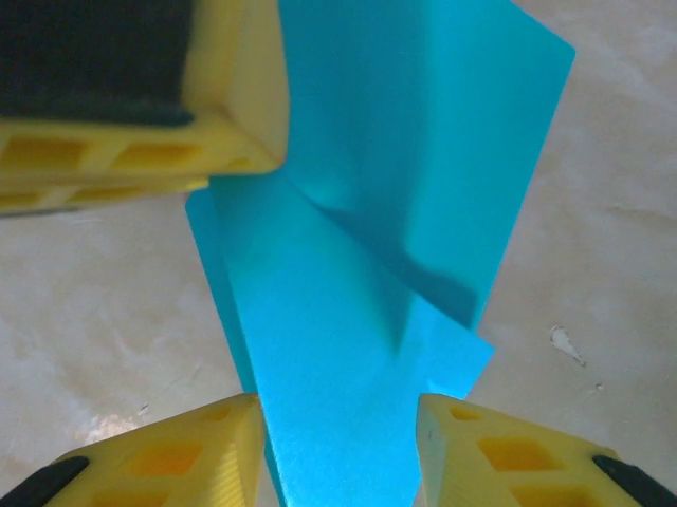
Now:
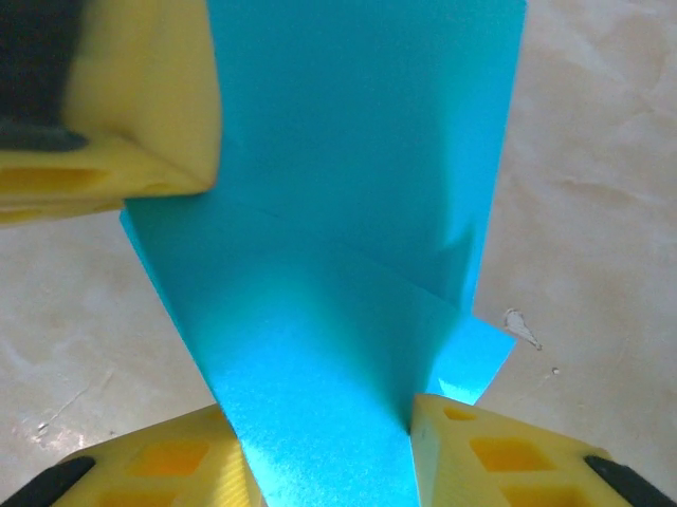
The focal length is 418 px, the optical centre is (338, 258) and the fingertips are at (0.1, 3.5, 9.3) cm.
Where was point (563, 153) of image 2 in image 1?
[612, 180]
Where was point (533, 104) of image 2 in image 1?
[584, 134]
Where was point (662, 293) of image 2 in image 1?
out of view
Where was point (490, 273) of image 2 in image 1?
[537, 291]
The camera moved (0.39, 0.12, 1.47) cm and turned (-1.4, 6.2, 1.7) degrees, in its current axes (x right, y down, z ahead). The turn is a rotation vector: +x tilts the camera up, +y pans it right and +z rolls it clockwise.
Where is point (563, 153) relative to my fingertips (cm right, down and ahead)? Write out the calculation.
Match in image 1: (612, 180)
Lens distortion: small
Without the rotation = (612, 180) rotated by (1.4, -6.2, -1.7) degrees = (550, 167)
Parallax in y = 167 - 153 = 14 px
Pixels from centre = 167 - 258 = -91 px
Depth = (focal length * move down - pixels from centre * move ahead) / parallax = (418 * 0.12 - (-91) * 1.47) / 14 = (50.16 - (-133.77)) / 14 = 183.93 / 14 = 13.1 cm
Right of the camera = (x - centre x) * depth / focal length = (563 - 338) * 13.1 / 418 = 7.1 cm
Down from the camera = (y - centre y) * depth / focal length = (153 - 258) * 13.1 / 418 = -3.3 cm
From the fingertips = (right, down, depth) - fingertips = (7.1, -3.3, 13.1) - (0.1, 3.5, 9.3) = (7.0, -6.8, 3.8) cm
Is that point where the fingertips would close? no
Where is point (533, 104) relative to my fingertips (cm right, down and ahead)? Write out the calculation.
Match in image 1: (584, 134)
Lens distortion: small
Without the rotation = (584, 134) rotated by (1.4, -6.2, -1.7) degrees = (524, 124)
Parallax in y = 124 - 104 = 20 px
Pixels from centre = 124 - 258 = -134 px
Depth = (focal length * move down - pixels from centre * move ahead) / parallax = (418 * 0.12 - (-134) * 1.47) / 20 = (50.16 - (-196.98)) / 20 = 247.14 / 20 = 12.4 cm
Right of the camera = (x - centre x) * depth / focal length = (533 - 338) * 12.4 / 418 = 5.8 cm
Down from the camera = (y - centre y) * depth / focal length = (104 - 258) * 12.4 / 418 = -4.6 cm
From the fingertips = (right, down, depth) - fingertips = (5.8, -4.6, 12.4) - (0.1, 3.5, 9.3) = (5.7, -8.1, 3.1) cm
Is that point where the fingertips would close? no
